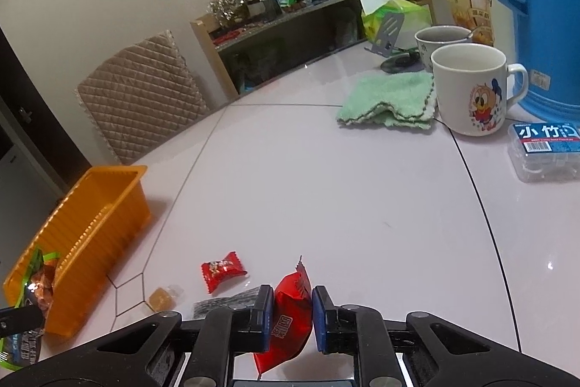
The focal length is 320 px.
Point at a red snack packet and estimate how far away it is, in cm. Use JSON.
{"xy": [216, 271], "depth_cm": 28.2}
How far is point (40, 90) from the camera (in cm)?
100.2
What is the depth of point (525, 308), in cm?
17.4
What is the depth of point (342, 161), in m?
0.35
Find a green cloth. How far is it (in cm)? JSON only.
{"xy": [402, 99], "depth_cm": 35.3}
